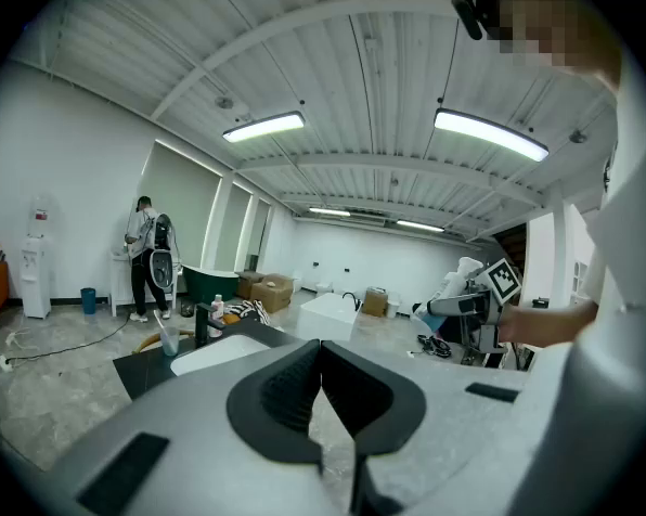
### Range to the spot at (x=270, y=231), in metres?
4.56

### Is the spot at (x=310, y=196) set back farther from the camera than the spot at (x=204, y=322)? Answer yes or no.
yes

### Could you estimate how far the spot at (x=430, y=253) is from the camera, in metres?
4.52

